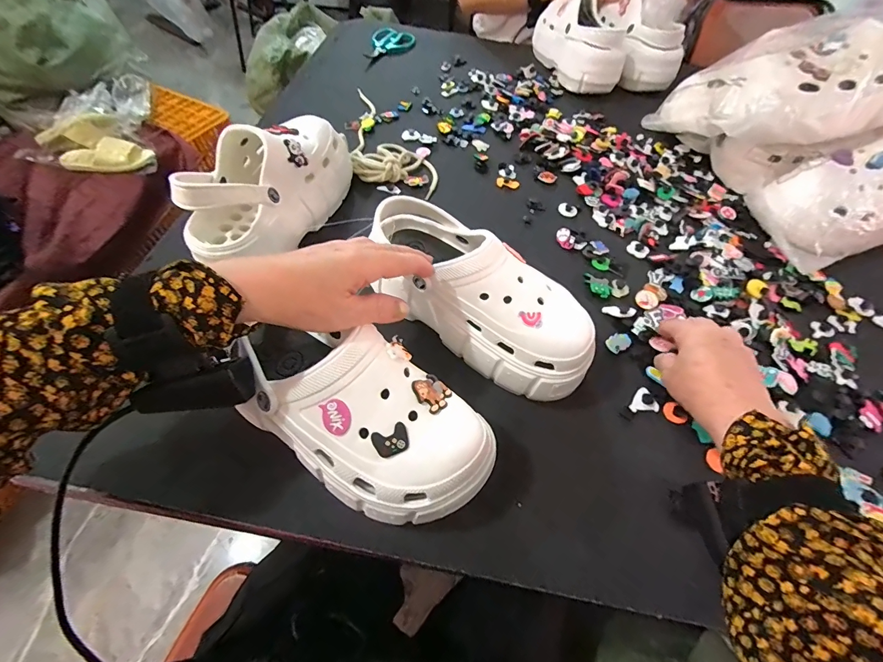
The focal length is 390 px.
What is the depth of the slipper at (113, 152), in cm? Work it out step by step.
Edges: (58, 157), (155, 157)
True size across the line of sight ≈ 27.4 cm
Size in pixels = 155 - 58 = 97 px
Distance from the camera = focal length · true size / size in pixels = 390 · 27.4 / 97 = 110.2 cm
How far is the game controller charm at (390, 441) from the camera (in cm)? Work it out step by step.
Edges: (373, 446), (407, 432)
True size across the line of sight ≈ 2.6 cm
Size in pixels = √((407 - 373)² + (446 - 432)²) = 37 px
Distance from the camera = focal length · true size / size in pixels = 390 · 2.6 / 37 = 27.4 cm
